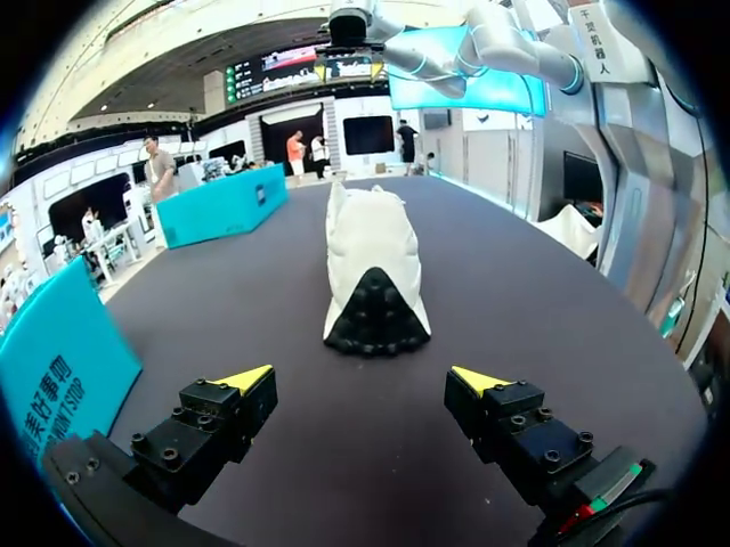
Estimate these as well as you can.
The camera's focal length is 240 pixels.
**Question:** Which object has the greater depth, the white sneaker at pixel (375, 268) or the spot at pixel (338, 80)?
**Answer:** The spot at pixel (338, 80) is the more distant one.

**Question:** What's the depth to the spot at pixel (389, 228)?
**Answer:** The spot at pixel (389, 228) sits about 15.3 cm away.

**Question:** How far apart, point to point, are the spot at pixel (319, 111) and the spot at pixel (332, 400)?
**Answer:** About 634.8 cm.

**Question:** The spot at pixel (310, 403) is how far from the camera?
**Answer:** Around 15.4 cm.

**Question:** Distance of the spot at pixel (308, 163) from camera < 1100 cm?
**Answer:** Yes.

**Question:** Camera-to-spot at pixel (319, 111) range?
**Answer:** That's 480.3 cm.

